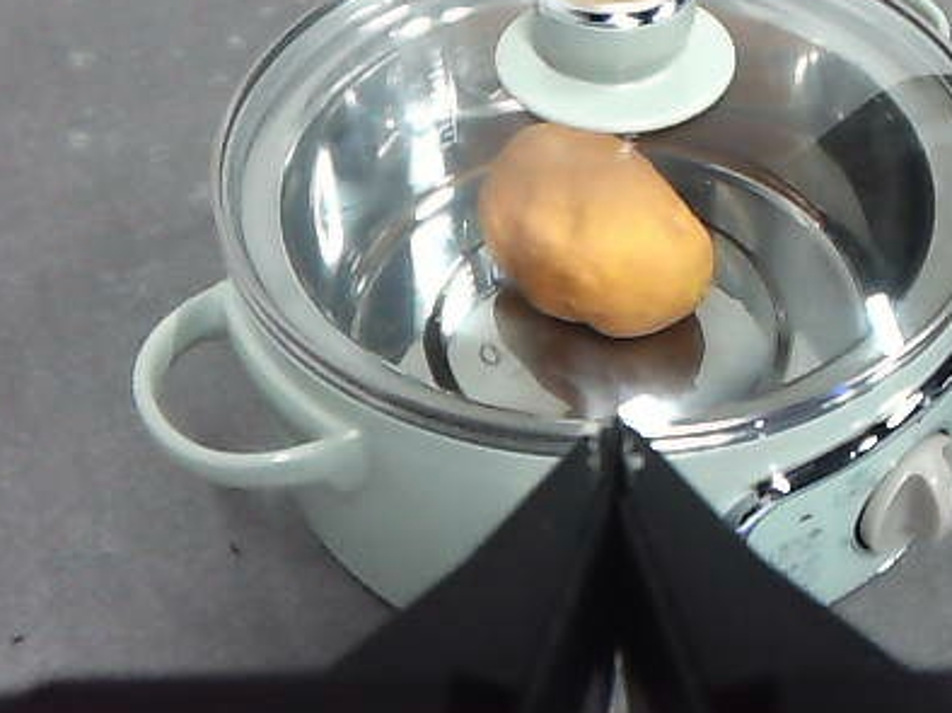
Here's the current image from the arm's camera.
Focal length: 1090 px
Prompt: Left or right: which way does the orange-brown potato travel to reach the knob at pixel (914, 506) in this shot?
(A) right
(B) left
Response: A

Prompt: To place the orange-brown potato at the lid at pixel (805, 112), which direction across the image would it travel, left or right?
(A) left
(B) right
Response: B

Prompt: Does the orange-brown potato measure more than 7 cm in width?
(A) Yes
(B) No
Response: A

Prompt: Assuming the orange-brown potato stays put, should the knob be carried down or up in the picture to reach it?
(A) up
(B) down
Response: A

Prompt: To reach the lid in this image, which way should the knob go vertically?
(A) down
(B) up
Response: B

